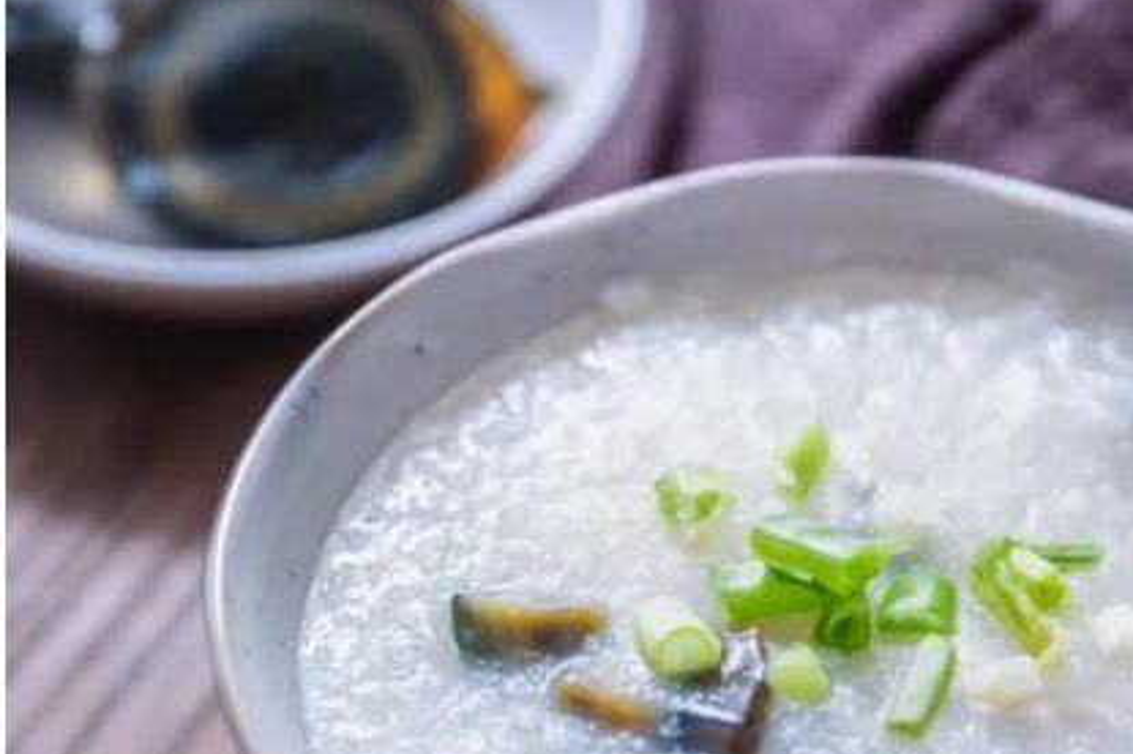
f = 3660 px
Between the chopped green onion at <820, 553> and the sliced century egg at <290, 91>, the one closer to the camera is the chopped green onion.
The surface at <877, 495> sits thirty-five centimetres from the camera.
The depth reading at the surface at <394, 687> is thirty-four centimetres.
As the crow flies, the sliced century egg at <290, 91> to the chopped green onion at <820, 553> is fifteen centimetres.
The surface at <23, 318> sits forty-four centimetres from the camera.
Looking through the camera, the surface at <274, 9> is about forty-seven centimetres away.
